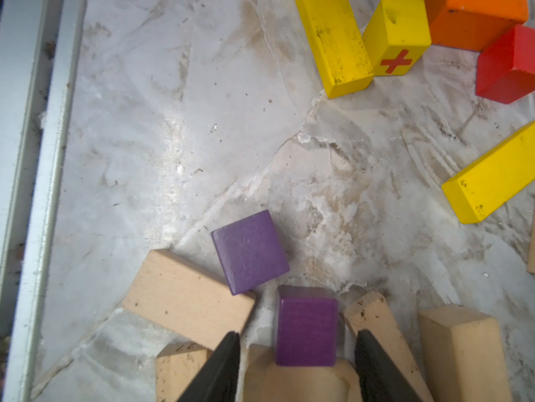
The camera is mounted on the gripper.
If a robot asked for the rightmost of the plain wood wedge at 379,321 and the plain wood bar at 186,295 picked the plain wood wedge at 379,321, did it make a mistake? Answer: no
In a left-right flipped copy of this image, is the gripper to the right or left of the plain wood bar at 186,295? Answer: left
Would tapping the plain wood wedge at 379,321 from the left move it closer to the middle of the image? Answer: no
